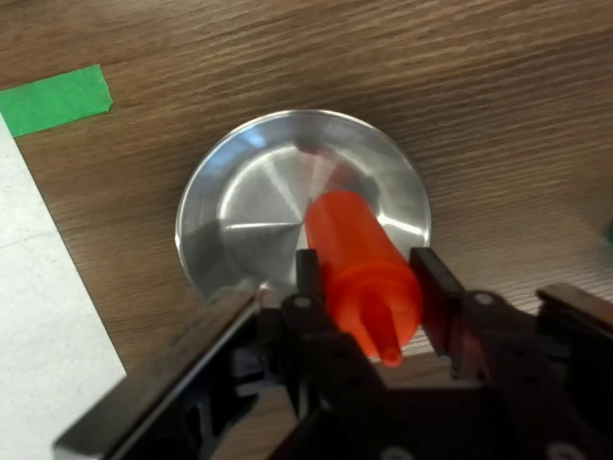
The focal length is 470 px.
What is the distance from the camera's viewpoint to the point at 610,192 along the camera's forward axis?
0.898 feet

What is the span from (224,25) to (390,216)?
0.131 meters

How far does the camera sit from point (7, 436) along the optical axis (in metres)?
1.194

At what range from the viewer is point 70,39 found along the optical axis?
232mm

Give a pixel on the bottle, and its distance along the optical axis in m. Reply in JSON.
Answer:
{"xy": [347, 237], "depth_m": 0.172}

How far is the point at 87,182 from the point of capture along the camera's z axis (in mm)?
259

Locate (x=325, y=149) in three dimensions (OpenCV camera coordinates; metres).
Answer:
(0.010, -0.043, 0.249)

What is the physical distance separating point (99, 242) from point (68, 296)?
2.948 feet

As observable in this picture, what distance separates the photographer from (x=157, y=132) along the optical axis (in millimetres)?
250

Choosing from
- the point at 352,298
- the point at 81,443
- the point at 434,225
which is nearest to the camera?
the point at 81,443

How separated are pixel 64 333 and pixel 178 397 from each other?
3.807ft

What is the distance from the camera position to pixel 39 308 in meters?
1.059

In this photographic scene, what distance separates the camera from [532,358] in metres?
0.098

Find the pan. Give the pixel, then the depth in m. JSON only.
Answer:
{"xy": [261, 205], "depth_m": 0.262}

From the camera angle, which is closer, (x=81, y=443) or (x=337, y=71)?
(x=81, y=443)

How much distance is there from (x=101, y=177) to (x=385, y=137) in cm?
15.7

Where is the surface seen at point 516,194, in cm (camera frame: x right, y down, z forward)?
(11.9, -2.0, 27.2)

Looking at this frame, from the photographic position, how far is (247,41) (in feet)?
0.772

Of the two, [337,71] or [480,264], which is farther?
[480,264]
